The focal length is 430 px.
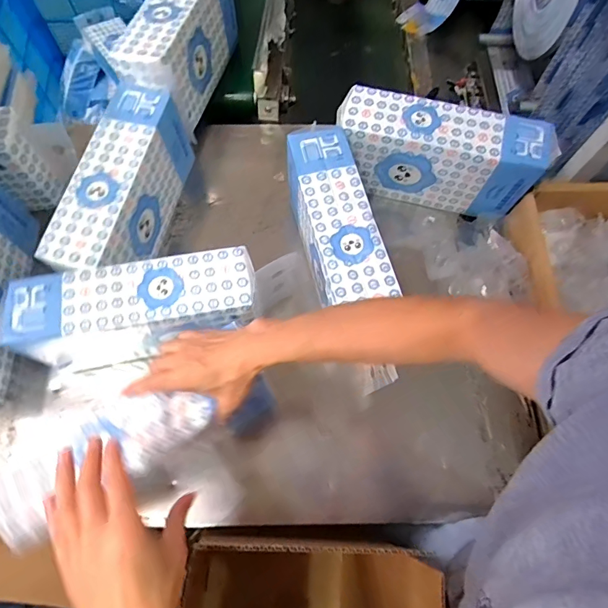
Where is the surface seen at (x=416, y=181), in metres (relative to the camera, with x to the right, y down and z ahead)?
(0.211, -0.229, 0.797)

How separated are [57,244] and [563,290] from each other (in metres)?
0.888

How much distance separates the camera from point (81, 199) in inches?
24.82

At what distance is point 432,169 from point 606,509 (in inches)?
25.47

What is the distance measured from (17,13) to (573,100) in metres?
2.586

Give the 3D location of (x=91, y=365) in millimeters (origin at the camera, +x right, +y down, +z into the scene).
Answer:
(-350, 102, 703)

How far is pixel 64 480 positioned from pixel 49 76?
2.529m

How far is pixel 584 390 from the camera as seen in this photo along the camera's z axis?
24.4 centimetres

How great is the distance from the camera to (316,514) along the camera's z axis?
61.8 cm

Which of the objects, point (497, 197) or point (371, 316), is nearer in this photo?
point (371, 316)

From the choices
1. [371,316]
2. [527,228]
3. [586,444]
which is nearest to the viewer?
[586,444]

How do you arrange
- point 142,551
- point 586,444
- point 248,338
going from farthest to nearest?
1. point 248,338
2. point 142,551
3. point 586,444

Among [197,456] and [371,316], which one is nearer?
[371,316]

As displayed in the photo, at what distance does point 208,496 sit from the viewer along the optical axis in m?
0.628

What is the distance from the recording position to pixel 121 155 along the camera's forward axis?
66.2cm

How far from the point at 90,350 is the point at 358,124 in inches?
22.78

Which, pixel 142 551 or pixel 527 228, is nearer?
pixel 142 551

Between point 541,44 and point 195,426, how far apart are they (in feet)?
8.679

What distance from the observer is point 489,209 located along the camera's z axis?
2.718ft

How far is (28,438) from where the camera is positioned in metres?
0.666

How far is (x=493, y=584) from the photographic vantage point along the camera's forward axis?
26.9 cm

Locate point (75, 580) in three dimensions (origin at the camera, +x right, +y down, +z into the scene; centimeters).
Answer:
(-18.4, 22.3, 34.4)

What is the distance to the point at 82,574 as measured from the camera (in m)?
0.338
